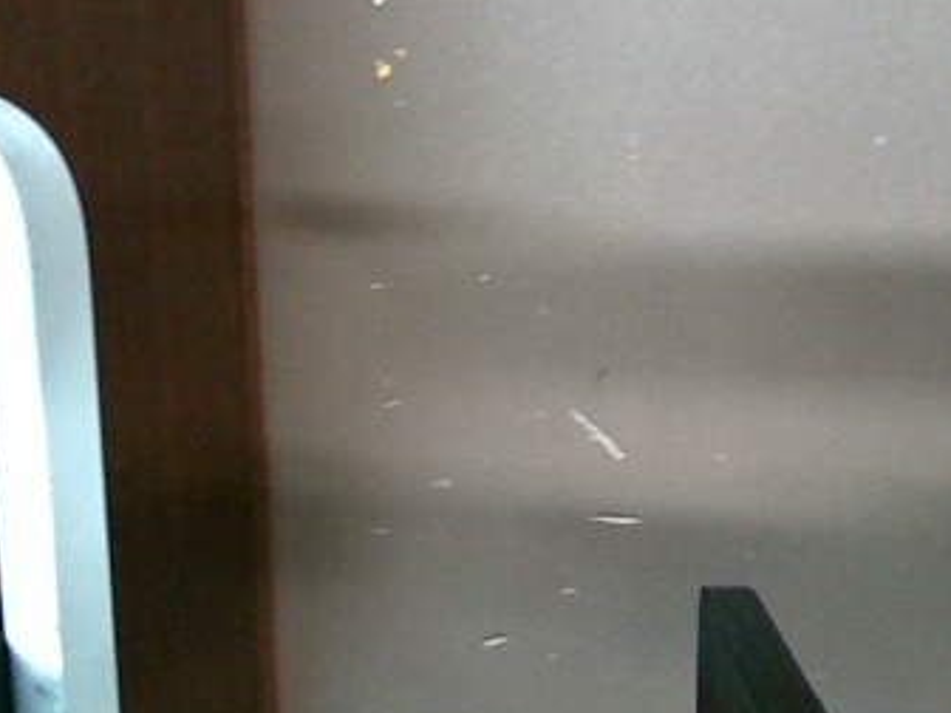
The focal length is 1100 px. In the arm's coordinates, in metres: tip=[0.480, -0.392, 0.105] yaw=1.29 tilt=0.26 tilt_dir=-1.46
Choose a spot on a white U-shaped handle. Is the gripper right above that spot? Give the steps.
White U-shaped handle: pixel (1, 165)
Going straight down, the gripper lands at: (516, 379)
Offset right in the picture ~ -0.031 m
Offset up in the picture ~ 0.074 m
Picture right, in the arm's axes = (cos(yaw), sin(yaw)) = (cos(1.29), sin(1.29)) = (0.277, 0.961)
Picture up, in the arm's axes = (-sin(yaw), cos(yaw)) = (-0.961, 0.277)
Move = offset right * picture right + offset up * picture up = -0.031 * (0.277, 0.961) + 0.074 * (-0.961, 0.277) = (-0.080, -0.009) m
Goal = tip + move = (0.480, -0.392) + (-0.080, -0.009) = (0.400, -0.401) m
Distance to move = sqrt((-0.080)**2 + (-0.009)**2) = 0.081 m
Lined up (within 0.02 m)? 0.081 >= 0.02, so no
